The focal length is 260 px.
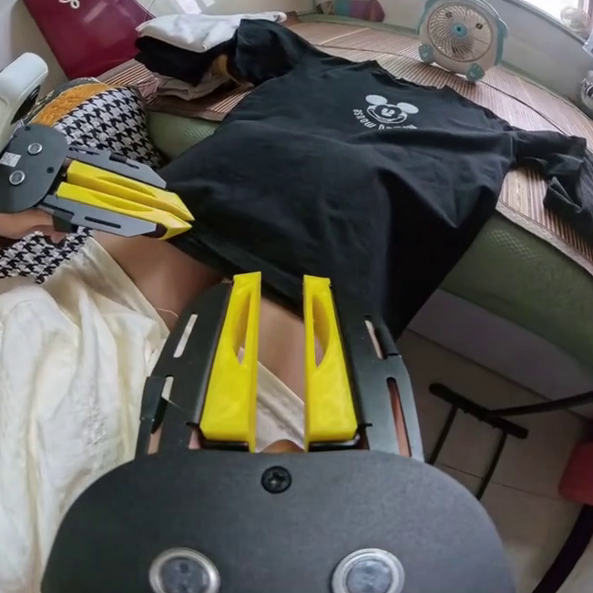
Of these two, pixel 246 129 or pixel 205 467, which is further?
pixel 246 129

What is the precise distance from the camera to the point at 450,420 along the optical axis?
766 mm

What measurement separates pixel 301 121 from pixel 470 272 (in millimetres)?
488

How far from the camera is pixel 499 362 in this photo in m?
0.754

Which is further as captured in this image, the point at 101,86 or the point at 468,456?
the point at 468,456

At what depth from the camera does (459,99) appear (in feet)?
1.774

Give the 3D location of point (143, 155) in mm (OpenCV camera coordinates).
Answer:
(-464, -426, 617)

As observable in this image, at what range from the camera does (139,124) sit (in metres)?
0.559

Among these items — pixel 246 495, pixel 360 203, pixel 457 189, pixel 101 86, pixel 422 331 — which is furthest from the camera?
pixel 422 331

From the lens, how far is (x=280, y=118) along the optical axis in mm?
510

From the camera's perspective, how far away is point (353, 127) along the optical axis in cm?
48.9

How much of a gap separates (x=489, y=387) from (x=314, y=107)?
1118 mm

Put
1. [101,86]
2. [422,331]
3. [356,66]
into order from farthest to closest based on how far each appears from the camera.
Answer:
[422,331]
[356,66]
[101,86]

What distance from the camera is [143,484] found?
0.138 feet

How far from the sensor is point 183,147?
0.609 metres

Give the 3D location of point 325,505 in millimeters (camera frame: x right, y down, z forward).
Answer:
(6, 44, 43)

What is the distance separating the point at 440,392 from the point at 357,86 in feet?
3.403

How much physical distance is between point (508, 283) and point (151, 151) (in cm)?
99.1

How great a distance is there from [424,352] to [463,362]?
6.71 inches

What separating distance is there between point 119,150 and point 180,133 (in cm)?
19.0

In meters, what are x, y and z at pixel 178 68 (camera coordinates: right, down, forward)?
(-0.332, -0.643, 0.496)

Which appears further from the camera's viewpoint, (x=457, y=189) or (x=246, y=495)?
(x=457, y=189)

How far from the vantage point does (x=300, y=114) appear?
1.698 feet
